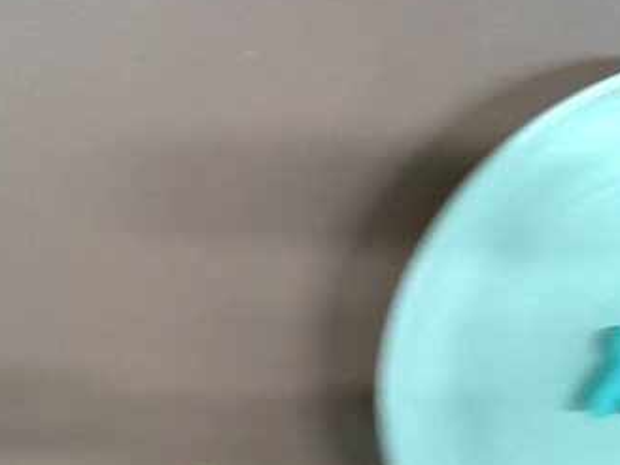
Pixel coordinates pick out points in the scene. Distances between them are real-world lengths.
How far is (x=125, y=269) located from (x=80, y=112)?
0.050 m

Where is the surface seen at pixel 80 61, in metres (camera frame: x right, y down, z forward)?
(-0.067, -0.049, 0.214)

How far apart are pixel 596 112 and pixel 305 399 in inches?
5.10

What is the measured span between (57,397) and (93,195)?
7.0 centimetres

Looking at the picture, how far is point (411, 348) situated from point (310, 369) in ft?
0.120

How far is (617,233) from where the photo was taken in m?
0.243

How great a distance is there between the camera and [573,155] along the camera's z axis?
23.1 cm

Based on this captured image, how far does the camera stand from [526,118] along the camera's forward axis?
9.23 inches

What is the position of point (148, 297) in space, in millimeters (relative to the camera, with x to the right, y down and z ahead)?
(-52, 21, 233)

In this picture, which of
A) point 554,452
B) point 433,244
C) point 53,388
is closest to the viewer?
point 433,244

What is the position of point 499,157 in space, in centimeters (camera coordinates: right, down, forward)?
(5.3, -2.1, 21.0)

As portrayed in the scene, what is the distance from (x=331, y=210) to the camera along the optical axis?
0.233m

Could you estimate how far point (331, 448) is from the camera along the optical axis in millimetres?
254

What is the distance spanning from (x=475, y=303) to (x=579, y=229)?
0.135 ft

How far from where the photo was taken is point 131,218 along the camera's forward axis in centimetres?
22.6

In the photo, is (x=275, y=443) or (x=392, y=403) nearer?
(x=392, y=403)

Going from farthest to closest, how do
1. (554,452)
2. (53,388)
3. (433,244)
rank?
(554,452) → (53,388) → (433,244)

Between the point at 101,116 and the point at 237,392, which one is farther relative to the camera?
the point at 237,392

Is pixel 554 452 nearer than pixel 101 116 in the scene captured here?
No

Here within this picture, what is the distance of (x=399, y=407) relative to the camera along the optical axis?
230mm

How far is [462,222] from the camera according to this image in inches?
8.69

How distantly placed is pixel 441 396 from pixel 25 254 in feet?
0.467

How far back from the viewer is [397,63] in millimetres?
225
